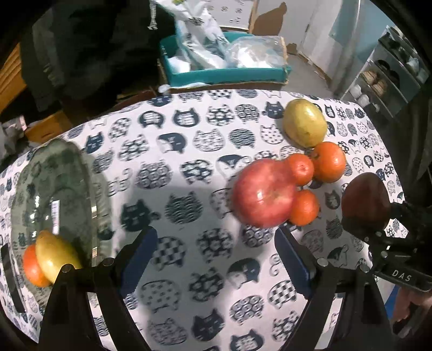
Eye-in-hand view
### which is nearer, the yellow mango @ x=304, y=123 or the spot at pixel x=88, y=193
spot at pixel x=88, y=193

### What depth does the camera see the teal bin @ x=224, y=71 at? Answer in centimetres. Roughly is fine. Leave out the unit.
33

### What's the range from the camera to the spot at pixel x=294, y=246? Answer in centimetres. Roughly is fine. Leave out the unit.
8

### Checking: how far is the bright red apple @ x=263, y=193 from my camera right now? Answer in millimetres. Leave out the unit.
145

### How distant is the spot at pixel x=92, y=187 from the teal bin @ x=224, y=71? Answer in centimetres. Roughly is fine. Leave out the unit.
36

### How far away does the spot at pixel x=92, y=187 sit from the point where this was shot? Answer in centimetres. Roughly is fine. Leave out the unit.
13

